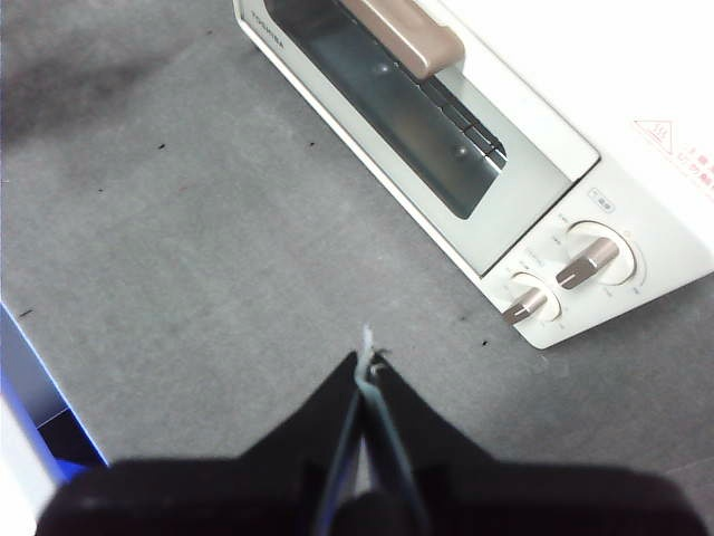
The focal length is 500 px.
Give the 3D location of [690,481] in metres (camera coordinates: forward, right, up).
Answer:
(0.366, 0.236, -0.157)

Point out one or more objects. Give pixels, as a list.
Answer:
- blue strip (28, 385)

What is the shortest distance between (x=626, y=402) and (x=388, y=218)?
0.229m

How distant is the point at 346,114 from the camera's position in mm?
377

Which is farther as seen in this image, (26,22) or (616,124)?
(26,22)

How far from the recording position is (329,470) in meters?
0.079

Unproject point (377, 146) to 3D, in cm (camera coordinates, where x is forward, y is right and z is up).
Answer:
(36.6, 0.9, 8.7)

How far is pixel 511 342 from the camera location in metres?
0.385

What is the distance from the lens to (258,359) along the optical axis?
0.357 m

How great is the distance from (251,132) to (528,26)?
0.257m

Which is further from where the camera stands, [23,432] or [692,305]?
[692,305]

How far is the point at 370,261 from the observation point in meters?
0.394

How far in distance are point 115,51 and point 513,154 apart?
35.7 cm

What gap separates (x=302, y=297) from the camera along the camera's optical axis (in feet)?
1.236

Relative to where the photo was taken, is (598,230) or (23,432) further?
(23,432)

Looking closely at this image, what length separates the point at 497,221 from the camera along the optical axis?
306 millimetres

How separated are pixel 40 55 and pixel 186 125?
13.7 centimetres

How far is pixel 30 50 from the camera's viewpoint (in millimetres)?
418
